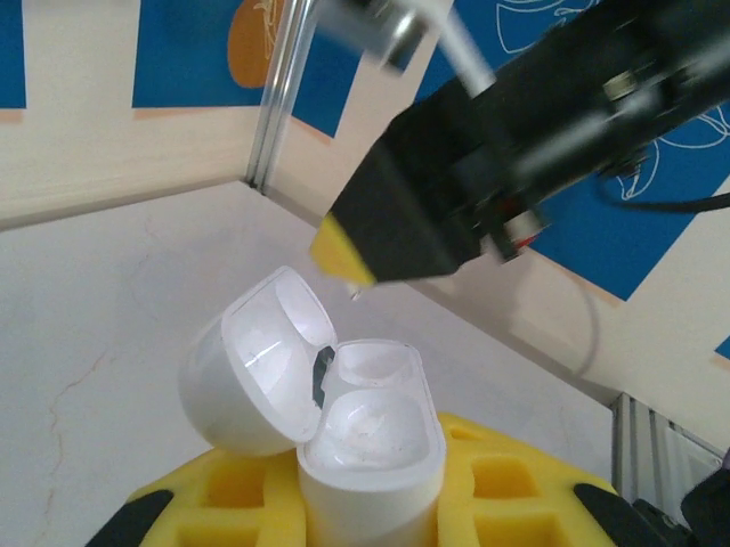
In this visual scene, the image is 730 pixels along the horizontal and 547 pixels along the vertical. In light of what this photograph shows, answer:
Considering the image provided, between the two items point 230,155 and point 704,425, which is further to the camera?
point 230,155

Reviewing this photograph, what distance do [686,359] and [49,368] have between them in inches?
29.89

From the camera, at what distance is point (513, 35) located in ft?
1.977

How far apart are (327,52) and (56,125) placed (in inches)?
16.44

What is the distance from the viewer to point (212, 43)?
0.630 metres

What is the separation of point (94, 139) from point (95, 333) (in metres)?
0.272

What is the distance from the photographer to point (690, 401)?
24.97 inches

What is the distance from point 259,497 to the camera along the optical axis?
6.9 cm

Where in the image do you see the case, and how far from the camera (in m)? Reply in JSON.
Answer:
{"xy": [371, 450], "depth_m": 0.061}

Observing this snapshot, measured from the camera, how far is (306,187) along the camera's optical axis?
2.759ft

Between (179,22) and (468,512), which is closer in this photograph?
(468,512)

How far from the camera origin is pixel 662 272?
1.975ft

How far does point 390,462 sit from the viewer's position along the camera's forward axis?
0.193 feet

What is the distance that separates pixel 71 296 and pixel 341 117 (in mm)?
495

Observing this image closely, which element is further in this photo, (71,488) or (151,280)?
(151,280)

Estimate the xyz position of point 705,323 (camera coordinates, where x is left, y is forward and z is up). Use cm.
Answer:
(-45.6, 59.6, -6.8)

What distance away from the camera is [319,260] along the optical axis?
0.662ft

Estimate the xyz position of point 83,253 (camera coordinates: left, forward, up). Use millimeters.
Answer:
(324, 512, 22)
